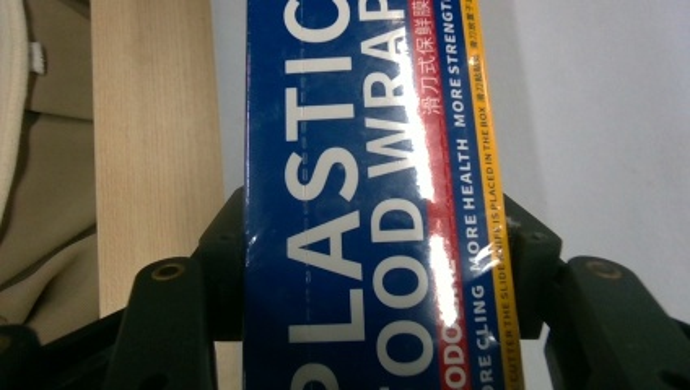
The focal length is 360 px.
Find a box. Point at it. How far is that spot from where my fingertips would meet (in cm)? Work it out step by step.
Where the fingertips would meet: pixel (372, 215), depth ≈ 11.2 cm
Box: pixel (379, 311), depth ≈ 5.8 cm
Forward = object depth - fingertip depth = 5.8 - 11.2 = -5.4 cm
Right of the fingertips ≈ -0.3 cm
Down from the fingertips ≈ 1.3 cm
Distance = sqrt(forward^2 + right^2 + down^2) = sqrt((-5.4)^2 + (-0.3)^2 + 1.3^2) = 5.6 cm
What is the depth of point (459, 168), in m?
0.061
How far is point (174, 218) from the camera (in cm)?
17.1
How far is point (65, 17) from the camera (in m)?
0.203
